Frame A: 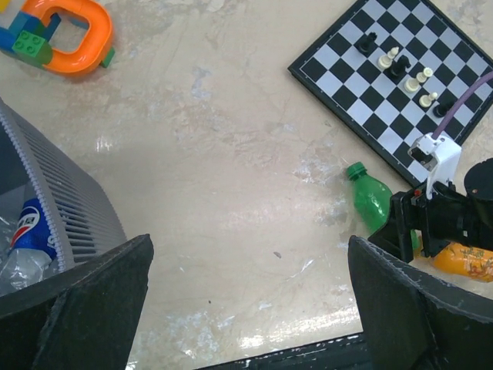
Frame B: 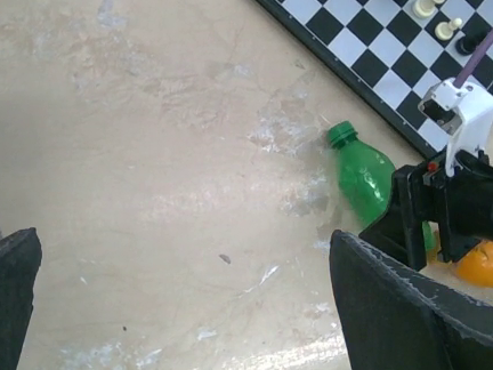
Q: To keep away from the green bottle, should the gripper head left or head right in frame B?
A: Left
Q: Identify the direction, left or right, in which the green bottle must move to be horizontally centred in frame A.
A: Left
